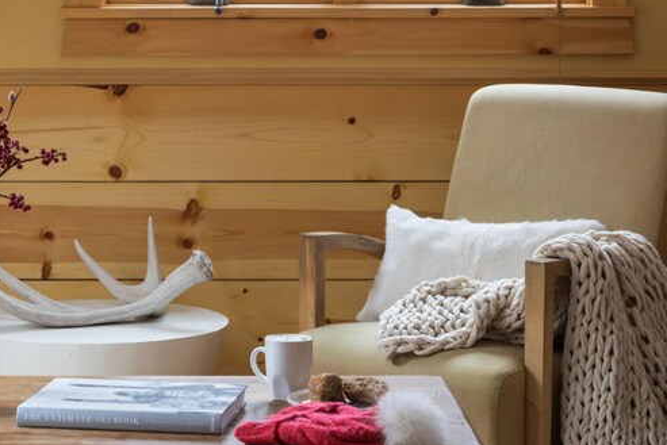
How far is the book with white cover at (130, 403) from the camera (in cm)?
193.9
